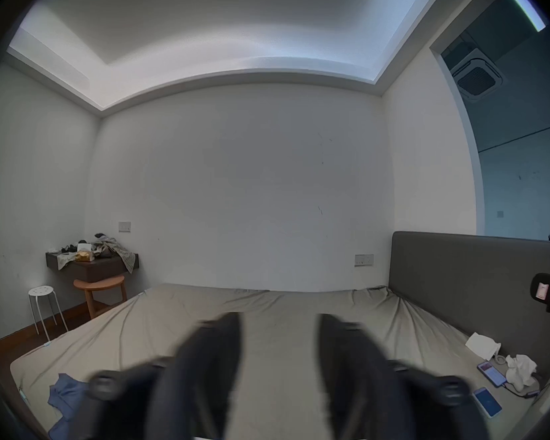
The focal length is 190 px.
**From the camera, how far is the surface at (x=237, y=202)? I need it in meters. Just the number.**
1.47

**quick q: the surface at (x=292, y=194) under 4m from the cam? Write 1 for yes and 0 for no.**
1

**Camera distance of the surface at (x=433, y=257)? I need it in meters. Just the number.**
0.87

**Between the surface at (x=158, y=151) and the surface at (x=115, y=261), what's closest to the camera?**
surface at (x=115, y=261)

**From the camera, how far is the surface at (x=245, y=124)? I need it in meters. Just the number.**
1.49

